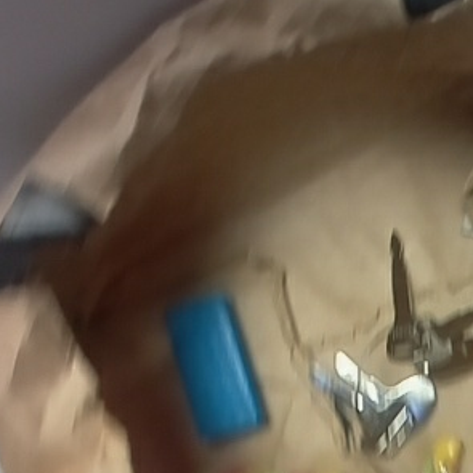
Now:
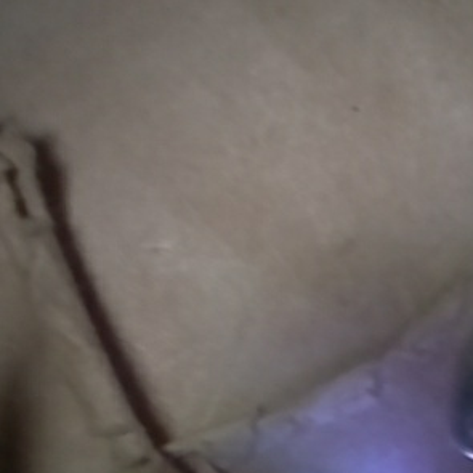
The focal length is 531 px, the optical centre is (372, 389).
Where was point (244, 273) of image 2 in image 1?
[326, 304]
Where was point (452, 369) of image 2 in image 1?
[374, 332]
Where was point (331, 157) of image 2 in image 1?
[349, 279]
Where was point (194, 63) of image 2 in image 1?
[320, 256]
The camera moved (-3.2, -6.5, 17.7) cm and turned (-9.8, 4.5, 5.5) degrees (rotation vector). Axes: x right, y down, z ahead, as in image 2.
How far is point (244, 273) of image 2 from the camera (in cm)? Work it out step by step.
Match in image 1: (326, 304)
Lens distortion: small
Without the rotation = (326, 304) rotated by (9.8, -4.5, -5.5) degrees = (268, 213)
Shift in y = 213 - 273 = -60 px
Pixels from centre = 213 - 389 = -176 px
Depth = (focal length * move down - pixels from centre * move ahead) / shift = (531 * (-6.5) - (-176) * 17.7) / (-60) = (-3451.5 - (-3115.2)) / (-60) = -336.3 / (-60) = 5.6 cm
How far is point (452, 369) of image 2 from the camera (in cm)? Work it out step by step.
Match in image 1: (374, 332)
Lens distortion: small
Without the rotation = (374, 332) rotated by (9.8, -4.5, -5.5) degrees = (321, 239)
Shift in x = 321 - 452 = -131 px
Pixels from centre = 321 - 372 = -51 px
Depth = (focal length * move right - pixels from centre * move ahead) / shift = (531 * (-3.2) - (-51) * 17.7) / (-131) = (-1699.2 - (-902.7)) / (-131) = -796.5 / (-131) = 6.1 cm
